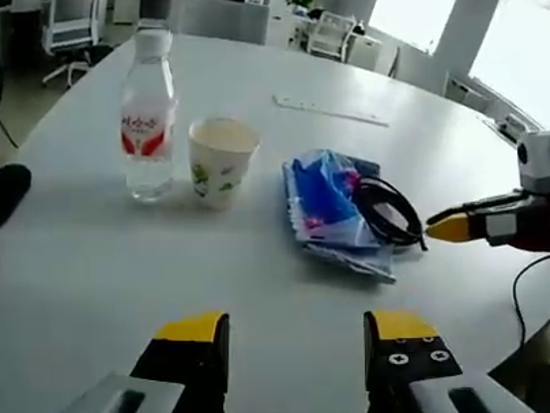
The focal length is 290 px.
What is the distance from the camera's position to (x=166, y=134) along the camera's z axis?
0.246 meters

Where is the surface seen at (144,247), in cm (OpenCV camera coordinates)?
(-12.3, 3.9, 25.1)

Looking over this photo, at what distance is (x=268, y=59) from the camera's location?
0.841m

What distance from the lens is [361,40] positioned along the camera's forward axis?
295.4 cm

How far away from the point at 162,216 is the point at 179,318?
0.114 meters

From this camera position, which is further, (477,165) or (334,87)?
(334,87)

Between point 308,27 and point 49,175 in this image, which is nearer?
point 49,175

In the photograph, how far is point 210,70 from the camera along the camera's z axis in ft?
2.119

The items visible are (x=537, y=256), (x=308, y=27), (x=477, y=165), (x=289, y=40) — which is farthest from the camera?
(x=289, y=40)

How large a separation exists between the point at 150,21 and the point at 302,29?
198.2 centimetres

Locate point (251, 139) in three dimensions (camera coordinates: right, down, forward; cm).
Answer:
(-2.5, -6.9, 29.6)

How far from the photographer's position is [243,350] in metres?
0.204

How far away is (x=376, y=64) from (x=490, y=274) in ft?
12.388

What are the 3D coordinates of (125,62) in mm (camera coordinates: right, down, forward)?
(-386, -354, 592)

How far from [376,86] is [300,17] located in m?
2.603

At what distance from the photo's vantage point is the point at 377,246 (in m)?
0.299

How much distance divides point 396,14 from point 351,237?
13.919 feet

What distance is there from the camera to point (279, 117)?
20.39 inches

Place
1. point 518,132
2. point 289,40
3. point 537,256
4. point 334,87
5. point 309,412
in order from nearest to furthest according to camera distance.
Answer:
1. point 309,412
2. point 537,256
3. point 334,87
4. point 518,132
5. point 289,40

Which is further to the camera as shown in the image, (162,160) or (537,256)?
(537,256)

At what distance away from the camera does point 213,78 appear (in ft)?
1.979

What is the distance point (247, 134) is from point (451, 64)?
10.468ft

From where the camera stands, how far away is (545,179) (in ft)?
0.573
